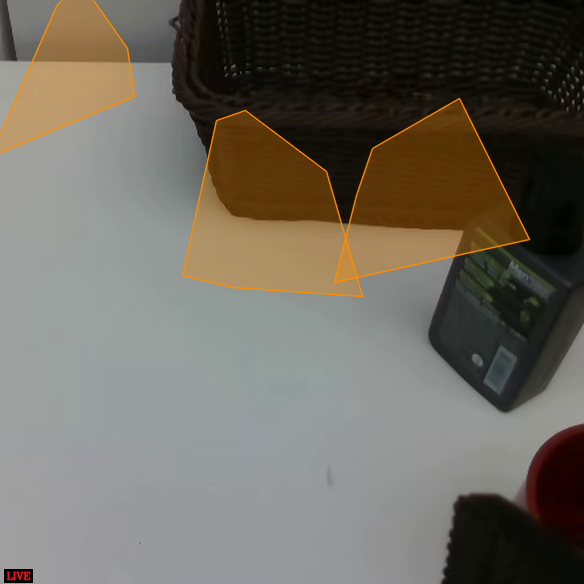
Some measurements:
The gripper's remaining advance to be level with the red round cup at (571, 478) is 21.1 centimeters.
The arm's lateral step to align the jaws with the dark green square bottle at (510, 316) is 16.5 centimeters to the right.
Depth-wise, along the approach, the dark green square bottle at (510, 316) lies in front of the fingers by 28.1 centimeters.
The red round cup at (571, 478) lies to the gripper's right.
